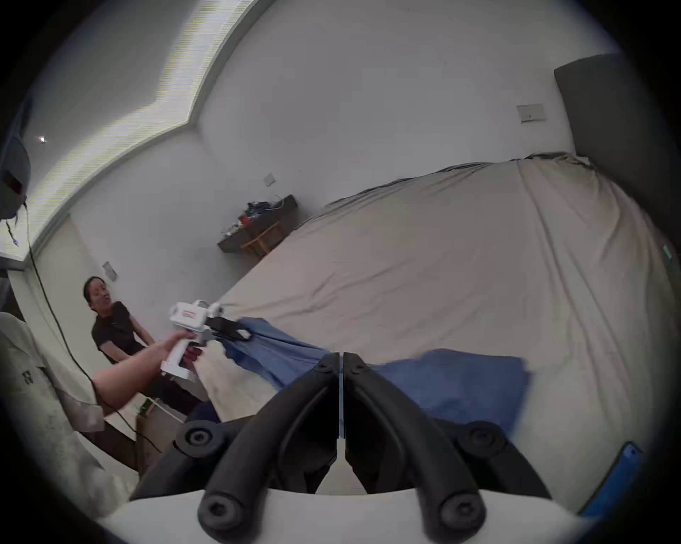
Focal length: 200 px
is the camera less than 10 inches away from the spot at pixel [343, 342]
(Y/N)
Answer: N.
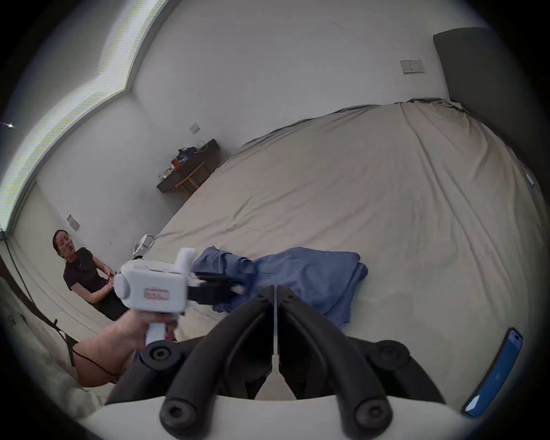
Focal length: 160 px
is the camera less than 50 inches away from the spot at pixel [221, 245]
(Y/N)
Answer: Y.
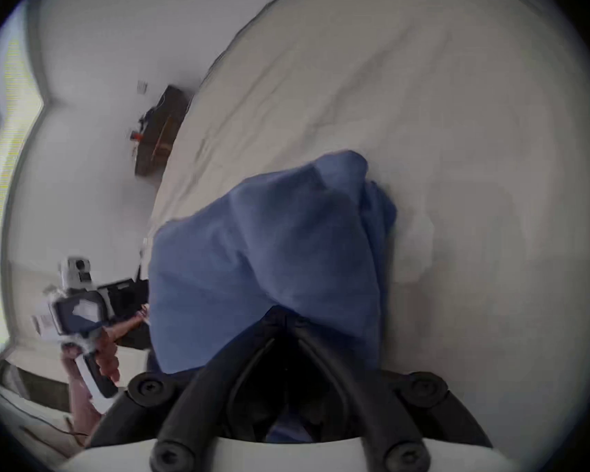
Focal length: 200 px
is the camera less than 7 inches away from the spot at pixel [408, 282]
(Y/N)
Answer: Y.
